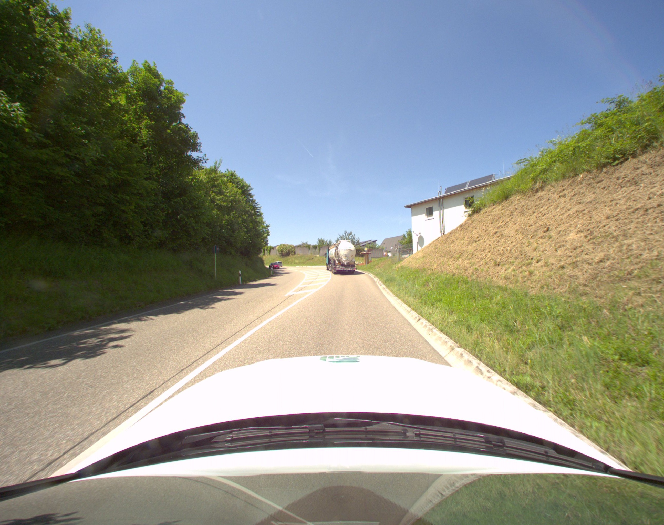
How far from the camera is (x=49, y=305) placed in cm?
682

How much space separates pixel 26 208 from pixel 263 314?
26.4ft

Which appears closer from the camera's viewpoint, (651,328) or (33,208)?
(651,328)

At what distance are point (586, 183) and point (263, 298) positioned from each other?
11.7 metres

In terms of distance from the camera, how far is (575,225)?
577 centimetres

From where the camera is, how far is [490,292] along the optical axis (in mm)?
5991

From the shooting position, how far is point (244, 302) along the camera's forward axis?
395 inches

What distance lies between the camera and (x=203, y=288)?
14.6 m

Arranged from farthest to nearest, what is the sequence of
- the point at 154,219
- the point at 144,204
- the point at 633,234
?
the point at 154,219
the point at 144,204
the point at 633,234

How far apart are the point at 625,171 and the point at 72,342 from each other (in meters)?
12.8

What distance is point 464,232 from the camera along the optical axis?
39.1ft

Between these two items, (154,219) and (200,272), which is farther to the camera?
(200,272)

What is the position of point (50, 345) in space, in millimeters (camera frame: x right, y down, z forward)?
(-5558, 1621, 4820)

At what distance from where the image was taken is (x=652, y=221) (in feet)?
14.0

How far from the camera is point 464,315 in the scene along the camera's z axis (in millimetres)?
5712

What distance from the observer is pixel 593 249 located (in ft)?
15.9

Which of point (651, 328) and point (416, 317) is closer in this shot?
point (651, 328)

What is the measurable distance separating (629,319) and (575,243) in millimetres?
2765

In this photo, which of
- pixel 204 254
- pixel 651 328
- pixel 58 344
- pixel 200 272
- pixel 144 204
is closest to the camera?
pixel 651 328

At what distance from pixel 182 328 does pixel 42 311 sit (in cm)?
406

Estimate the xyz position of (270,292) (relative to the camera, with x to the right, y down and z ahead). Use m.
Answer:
(-3.56, 1.67, 13.37)

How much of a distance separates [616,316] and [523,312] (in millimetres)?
1311

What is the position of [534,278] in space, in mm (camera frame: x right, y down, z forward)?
(4331, 375, 5429)
